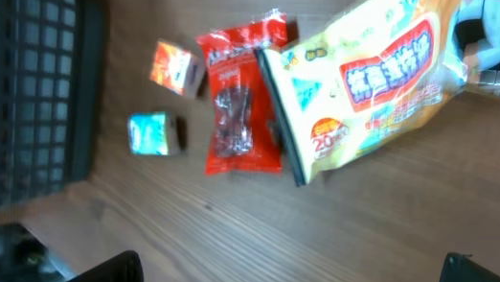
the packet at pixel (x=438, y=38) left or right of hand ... right
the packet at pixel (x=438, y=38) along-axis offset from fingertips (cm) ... 15.4
